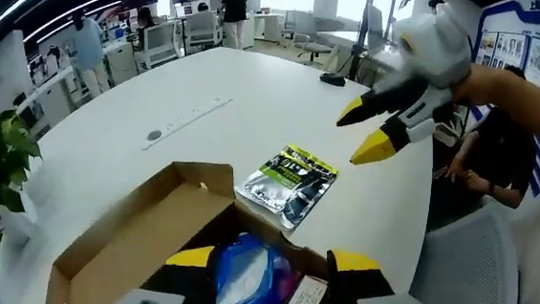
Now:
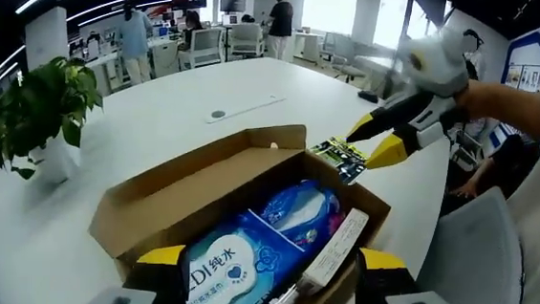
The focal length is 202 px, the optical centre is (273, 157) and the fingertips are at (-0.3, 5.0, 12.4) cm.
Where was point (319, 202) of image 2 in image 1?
[263, 266]
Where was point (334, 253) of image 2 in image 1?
out of view
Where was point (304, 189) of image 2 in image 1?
[241, 251]
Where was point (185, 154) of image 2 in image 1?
[112, 209]
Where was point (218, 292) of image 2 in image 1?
out of view
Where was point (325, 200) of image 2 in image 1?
[267, 266]
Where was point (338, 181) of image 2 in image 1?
[282, 239]
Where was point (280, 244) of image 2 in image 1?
out of view
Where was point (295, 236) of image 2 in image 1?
out of view
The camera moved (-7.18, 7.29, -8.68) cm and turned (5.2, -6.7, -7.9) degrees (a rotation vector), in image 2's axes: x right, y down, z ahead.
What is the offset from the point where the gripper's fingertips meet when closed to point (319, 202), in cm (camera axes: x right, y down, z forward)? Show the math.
In image 1: (263, 266)
Lens distortion: too large to triangulate
Depth ≈ 26.5 cm
Right of the camera ≈ 6.3 cm
Down from the camera ≈ 6.0 cm
Offset = (right, down, depth) - fingertips = (6.3, 6.0, 26.5) - (-0.3, 5.0, 12.4) = (6.6, 1.0, 14.1) cm
Between the fingers? no
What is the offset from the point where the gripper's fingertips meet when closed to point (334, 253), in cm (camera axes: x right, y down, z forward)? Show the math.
In image 1: out of view, so can't triangulate
Depth ≈ 19.8 cm
Right of the camera ≈ 6.8 cm
Down from the camera ≈ 10.6 cm
Offset = (right, down, depth) - fingertips = (6.8, 10.6, 19.8) - (-0.3, 5.0, 12.4) = (7.1, 5.6, 7.4) cm
Between the fingers? no
